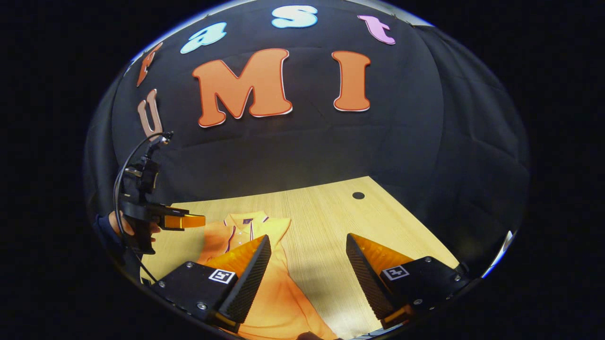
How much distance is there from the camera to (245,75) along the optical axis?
0.378m

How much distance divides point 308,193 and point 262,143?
11.79 inches

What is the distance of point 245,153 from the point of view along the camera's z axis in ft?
1.786

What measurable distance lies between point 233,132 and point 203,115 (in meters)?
0.148

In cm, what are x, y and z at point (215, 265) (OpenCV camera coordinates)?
(-6.5, 7.7, 7.9)

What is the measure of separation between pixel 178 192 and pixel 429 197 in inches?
57.91

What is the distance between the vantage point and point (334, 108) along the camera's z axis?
1.637 ft

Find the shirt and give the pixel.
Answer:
(279, 288)

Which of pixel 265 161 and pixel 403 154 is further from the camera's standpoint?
pixel 403 154

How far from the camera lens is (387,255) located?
0.090 meters

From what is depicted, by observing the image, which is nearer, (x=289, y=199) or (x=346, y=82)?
(x=346, y=82)

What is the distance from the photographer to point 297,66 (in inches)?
15.31

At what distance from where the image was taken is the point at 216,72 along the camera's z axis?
0.342 meters

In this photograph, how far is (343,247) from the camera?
36.2 centimetres

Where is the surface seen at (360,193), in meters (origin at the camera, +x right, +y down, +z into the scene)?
(0.239, 0.095, 0.592)

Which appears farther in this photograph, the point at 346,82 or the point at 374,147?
the point at 374,147

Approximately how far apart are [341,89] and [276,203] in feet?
1.824

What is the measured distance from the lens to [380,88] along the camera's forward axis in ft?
1.516
